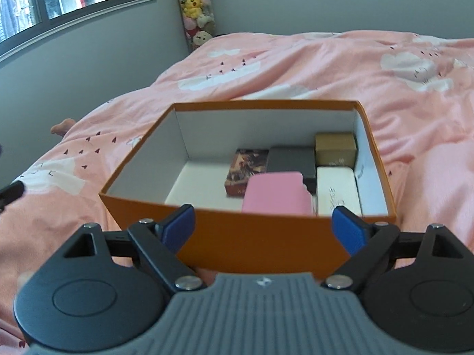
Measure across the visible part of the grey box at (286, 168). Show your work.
True size ≈ 7.1 cm
Opposite edges: (266, 168), (315, 169)
Apparent size = √((315 - 266)² + (169 - 168)²) = 49 px
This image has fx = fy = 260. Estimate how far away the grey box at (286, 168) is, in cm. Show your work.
Depth = focal length · true size / apparent size = 260 · 7.1 / 49 = 37.7 cm
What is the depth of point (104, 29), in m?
1.26
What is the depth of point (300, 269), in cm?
24.7
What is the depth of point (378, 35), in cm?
89.9
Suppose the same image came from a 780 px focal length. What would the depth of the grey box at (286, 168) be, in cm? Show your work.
Depth = focal length · true size / apparent size = 780 · 7.1 / 49 = 113.0 cm
